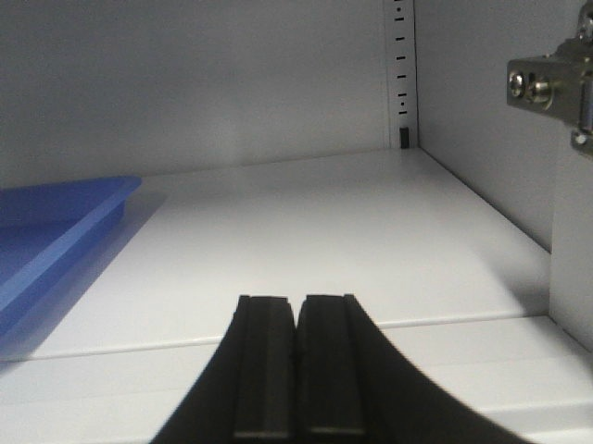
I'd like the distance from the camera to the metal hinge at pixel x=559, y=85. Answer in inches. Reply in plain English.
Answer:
The z-distance from the camera to the metal hinge at pixel x=559, y=85 is 6.8 inches.
